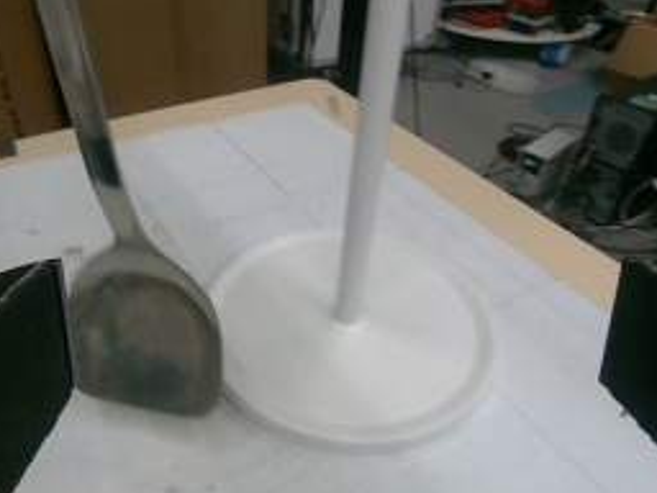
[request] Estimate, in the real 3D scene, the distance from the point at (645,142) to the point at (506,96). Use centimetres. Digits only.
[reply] 118.0
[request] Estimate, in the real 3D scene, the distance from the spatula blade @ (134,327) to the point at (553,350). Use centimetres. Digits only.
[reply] 29.2
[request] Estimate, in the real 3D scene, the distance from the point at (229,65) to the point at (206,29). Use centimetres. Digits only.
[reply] 16.9
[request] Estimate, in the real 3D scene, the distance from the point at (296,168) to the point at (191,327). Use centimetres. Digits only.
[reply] 34.1
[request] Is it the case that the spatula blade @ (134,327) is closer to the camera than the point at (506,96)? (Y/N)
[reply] Y.
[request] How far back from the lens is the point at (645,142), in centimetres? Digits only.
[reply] 164.6
